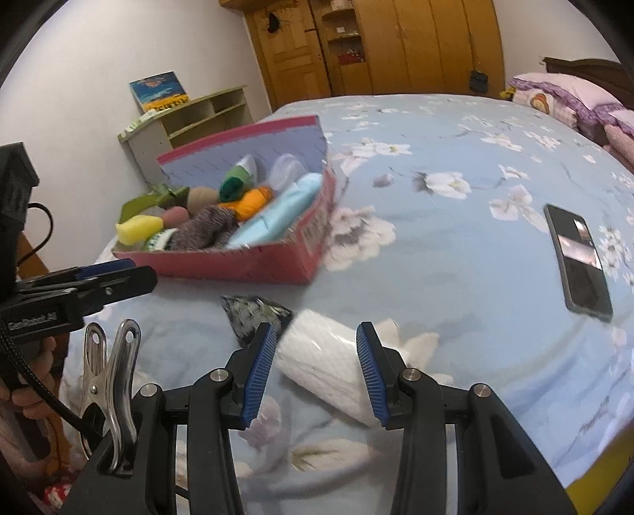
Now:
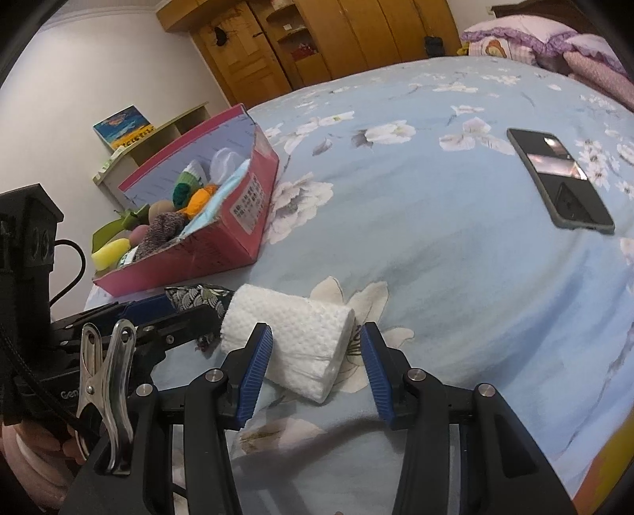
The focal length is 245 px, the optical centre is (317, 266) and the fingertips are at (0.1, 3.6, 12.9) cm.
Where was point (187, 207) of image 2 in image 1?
[237, 205]
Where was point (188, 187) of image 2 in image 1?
[240, 183]
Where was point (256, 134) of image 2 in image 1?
[327, 151]
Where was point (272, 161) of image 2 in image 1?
[333, 181]
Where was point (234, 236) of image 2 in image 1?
[299, 257]
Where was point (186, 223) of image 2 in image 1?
[236, 222]
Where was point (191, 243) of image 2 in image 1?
[254, 254]
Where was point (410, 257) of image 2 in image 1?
[458, 316]
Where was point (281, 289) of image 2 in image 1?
[343, 322]
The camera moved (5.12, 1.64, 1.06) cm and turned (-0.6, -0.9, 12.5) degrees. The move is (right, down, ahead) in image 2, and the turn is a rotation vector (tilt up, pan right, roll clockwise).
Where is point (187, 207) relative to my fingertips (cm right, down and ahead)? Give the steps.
Same point in image 1: (237, 205)
Lens distortion: too large to triangulate
Estimated depth ≈ 23.9 cm
Right of the camera ≈ -14.5 cm
Down from the camera ≈ -6.5 cm
Offset = (right, down, depth) - fingertips = (-14.5, -6.5, 23.9) - (0.1, 3.6, 12.9) = (-14.6, -10.1, 11.0) cm
Would closing now pinch that exact spot? no
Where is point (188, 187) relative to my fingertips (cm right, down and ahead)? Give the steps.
Same point in image 1: (240, 183)
Lens distortion: too large to triangulate
Estimated depth ≈ 25.0 cm
Right of the camera ≈ -15.3 cm
Down from the camera ≈ -9.3 cm
Offset = (right, down, depth) - fingertips = (-15.3, -9.3, 25.0) - (0.1, 3.6, 12.9) = (-15.4, -12.9, 12.1) cm
Would closing now pinch that exact spot? no
